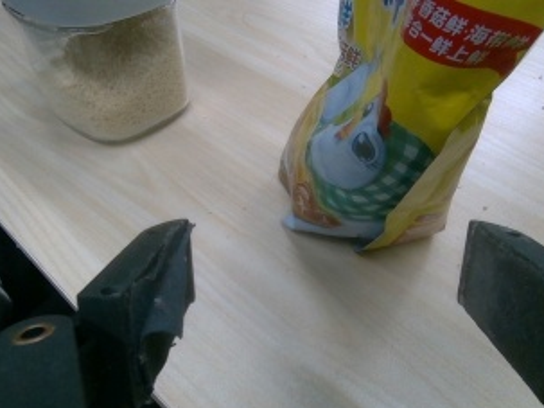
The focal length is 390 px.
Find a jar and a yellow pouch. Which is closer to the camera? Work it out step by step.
Jar: at (105, 44), depth ~ 18.8 cm
Yellow pouch: at (386, 130), depth ~ 10.7 cm
Comparison: 10.7 < 18.8
Answer: yellow pouch
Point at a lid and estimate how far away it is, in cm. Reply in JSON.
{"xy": [83, 18], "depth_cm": 17.1}
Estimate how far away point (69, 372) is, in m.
0.048
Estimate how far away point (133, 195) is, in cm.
20.7
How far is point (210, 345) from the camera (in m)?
0.156
